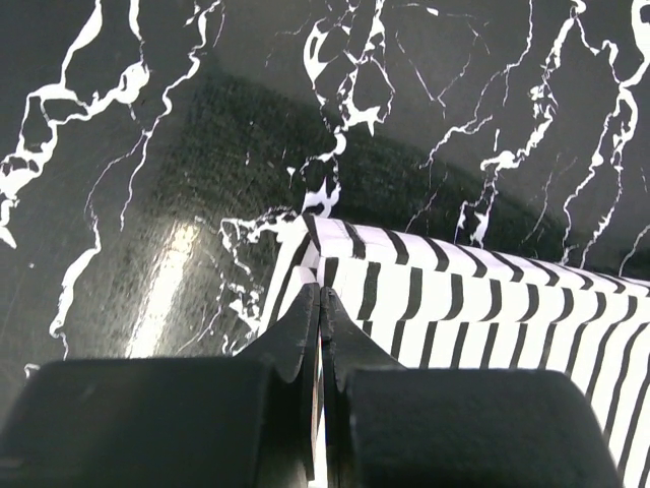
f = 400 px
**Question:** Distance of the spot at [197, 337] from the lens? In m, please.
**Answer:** 0.206 m.

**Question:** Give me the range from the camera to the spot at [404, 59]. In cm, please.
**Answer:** 20.2 cm.

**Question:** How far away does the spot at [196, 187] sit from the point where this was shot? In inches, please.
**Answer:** 7.7 in.

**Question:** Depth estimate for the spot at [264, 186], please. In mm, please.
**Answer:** 201 mm.

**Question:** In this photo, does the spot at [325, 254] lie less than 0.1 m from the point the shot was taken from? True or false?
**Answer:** False.

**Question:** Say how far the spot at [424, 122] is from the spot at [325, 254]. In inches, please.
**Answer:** 3.7 in.

